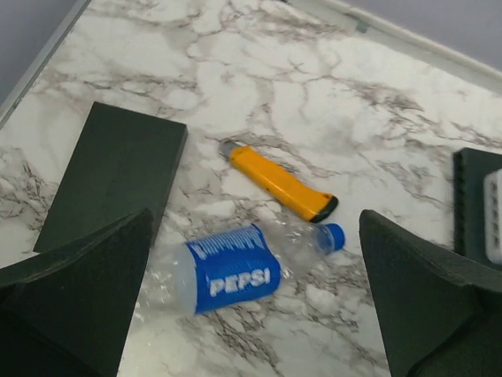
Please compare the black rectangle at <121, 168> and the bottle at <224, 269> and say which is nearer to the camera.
The bottle.
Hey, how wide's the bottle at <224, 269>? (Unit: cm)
6.3 cm.
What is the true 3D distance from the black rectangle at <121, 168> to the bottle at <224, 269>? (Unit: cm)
15.3 cm.
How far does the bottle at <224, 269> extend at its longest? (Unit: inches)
7.6 in.
